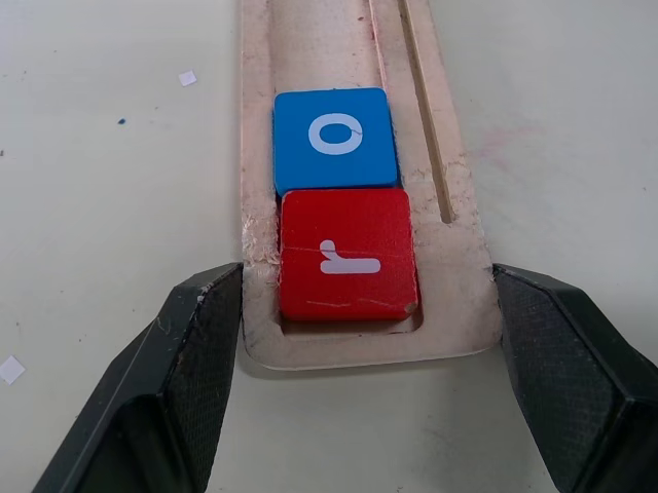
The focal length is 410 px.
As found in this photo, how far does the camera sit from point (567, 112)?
126 millimetres

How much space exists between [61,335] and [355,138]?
0.09 metres

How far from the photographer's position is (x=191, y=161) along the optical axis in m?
0.12

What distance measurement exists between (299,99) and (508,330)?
3.16 inches

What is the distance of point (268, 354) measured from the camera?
9.2 cm

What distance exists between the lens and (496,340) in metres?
0.09

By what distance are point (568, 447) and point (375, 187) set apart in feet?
0.22

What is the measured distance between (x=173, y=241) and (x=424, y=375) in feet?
0.24

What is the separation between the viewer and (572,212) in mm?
113

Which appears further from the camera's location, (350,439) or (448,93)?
(448,93)

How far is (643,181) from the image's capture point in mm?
118

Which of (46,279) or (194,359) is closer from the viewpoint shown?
(194,359)

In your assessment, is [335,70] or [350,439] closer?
[350,439]

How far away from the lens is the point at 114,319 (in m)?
0.10

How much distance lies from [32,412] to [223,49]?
0.389ft

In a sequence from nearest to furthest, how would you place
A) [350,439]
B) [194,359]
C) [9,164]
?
[194,359], [350,439], [9,164]

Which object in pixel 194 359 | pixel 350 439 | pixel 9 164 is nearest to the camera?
pixel 194 359

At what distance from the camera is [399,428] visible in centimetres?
9.3

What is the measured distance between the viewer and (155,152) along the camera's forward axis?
12.1 cm

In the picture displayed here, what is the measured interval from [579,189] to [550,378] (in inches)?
2.63

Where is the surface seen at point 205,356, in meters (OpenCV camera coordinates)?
(-0.022, 0.020, 0.072)

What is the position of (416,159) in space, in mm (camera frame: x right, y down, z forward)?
(24, -24, 112)

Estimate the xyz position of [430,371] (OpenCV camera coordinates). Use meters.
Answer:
(0.024, 0.030, 0.097)
